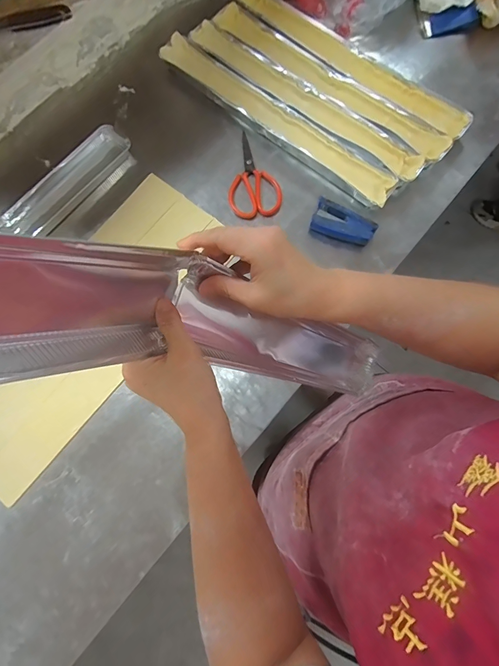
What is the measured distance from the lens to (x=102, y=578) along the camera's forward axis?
53.7cm

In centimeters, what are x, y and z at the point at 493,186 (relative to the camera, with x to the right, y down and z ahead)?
(110.5, -66.2, 156.5)

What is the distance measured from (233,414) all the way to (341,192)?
47.3 cm

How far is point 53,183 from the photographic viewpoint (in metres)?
0.67

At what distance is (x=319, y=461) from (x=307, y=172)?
555mm

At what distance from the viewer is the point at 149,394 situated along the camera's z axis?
282 mm

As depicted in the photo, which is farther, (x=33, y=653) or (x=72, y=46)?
(x=72, y=46)

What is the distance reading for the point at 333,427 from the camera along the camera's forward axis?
0.46 meters

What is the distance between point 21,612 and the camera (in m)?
0.53

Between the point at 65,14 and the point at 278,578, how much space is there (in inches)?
39.12

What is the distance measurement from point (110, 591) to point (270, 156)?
2.655 ft

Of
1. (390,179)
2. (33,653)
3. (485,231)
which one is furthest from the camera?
(485,231)

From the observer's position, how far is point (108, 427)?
58.5 centimetres

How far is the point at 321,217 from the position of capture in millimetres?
637

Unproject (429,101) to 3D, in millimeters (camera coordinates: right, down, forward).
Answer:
(363, -465, 696)

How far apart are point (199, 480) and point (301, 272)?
18.8cm

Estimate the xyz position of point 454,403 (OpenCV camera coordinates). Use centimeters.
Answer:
(23.7, 8.2, 40.0)

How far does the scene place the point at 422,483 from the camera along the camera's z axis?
287 mm

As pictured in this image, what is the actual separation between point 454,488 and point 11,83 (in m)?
0.98

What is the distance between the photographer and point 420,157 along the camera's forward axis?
65.3 centimetres

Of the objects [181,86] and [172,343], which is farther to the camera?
[181,86]

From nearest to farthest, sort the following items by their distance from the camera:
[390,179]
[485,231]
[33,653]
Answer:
[33,653]
[390,179]
[485,231]

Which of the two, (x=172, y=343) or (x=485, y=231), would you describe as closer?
(x=172, y=343)
